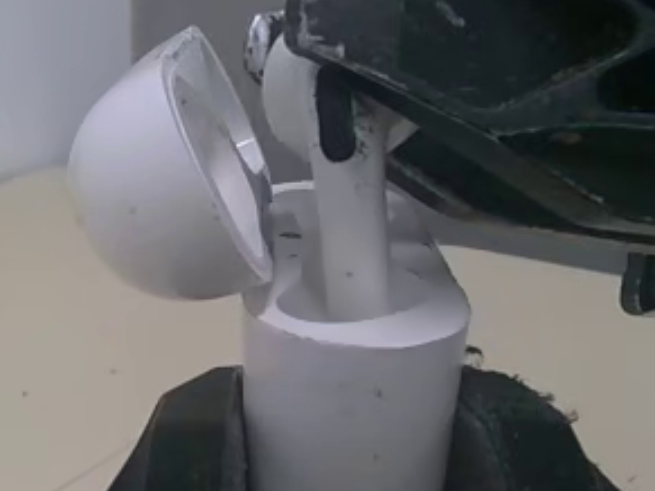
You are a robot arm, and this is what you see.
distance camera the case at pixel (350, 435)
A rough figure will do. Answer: 8 centimeters
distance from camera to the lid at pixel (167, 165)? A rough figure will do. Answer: 7 centimeters
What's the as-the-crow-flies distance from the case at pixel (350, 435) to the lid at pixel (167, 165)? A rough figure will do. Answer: 3 centimeters
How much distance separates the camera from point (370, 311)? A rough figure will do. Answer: 8 centimeters
